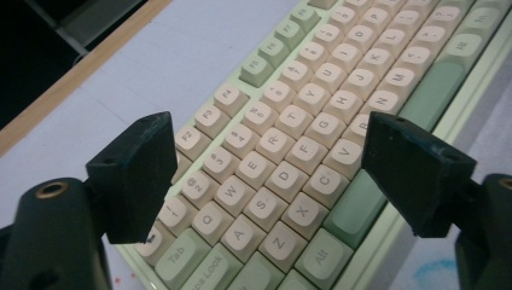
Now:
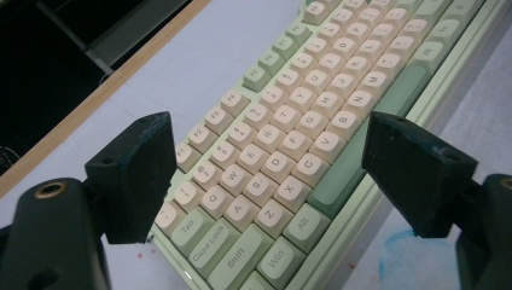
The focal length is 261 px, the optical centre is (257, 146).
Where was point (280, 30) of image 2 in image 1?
[281, 13]
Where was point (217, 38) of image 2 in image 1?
[206, 20]
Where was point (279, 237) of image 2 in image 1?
[290, 270]
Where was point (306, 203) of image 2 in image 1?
[322, 229]
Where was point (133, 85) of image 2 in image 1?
[108, 71]
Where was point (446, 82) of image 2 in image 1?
[484, 83]
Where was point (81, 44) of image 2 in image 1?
[50, 20]
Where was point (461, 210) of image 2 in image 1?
on the gripper
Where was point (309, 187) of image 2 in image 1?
[326, 209]
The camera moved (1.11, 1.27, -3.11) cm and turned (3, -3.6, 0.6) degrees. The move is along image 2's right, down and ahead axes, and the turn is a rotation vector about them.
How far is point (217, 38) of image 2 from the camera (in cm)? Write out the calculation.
Match in image 1: (206, 20)
Lens distortion: small
Without the rotation = (206, 20) rotated by (-3, 3.6, -0.6) degrees = (223, 38)
Shift in x = 223 - 217 = 6 px, too small to triangulate
Estimated depth ≈ 34.0 cm
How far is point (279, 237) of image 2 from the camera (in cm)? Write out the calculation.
Match in image 1: (290, 270)
Lens distortion: small
Without the rotation = (290, 270) rotated by (-3, 3.6, -0.6) degrees = (309, 288)
Shift in y = 288 - 237 = 51 px
Pixels from centre = 288 - 146 = 142 px
Depth = (focal length × move down - pixels from centre × move ahead) / shift = (261 × 1.27 - 142 × (-3.11)) / 51 = (331.47 - (-441.62)) / 51 = 773.09 / 51 = 15.2 cm
